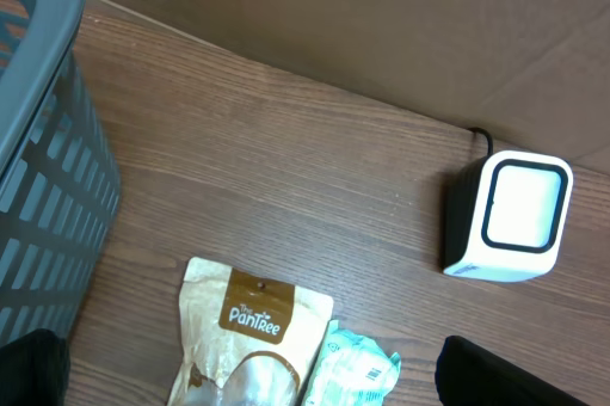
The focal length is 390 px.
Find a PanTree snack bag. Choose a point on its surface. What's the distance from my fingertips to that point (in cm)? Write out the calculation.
Where the fingertips would meet: pixel (245, 353), depth ≈ 9.5 cm
PanTree snack bag: pixel (254, 320), depth ≈ 36.7 cm
Ahead = object depth - fingertip depth = 36.7 - 9.5 = 27.2 cm
Right of the fingertips ≈ 0.6 cm
Down from the fingertips ≈ 6.5 cm
Total distance = √(ahead² + right² + down²) = √(27.2² + 0.6² + 6.5²) = 28.0 cm
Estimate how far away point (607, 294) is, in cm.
42.6
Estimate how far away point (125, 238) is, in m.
0.41
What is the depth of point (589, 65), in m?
0.33
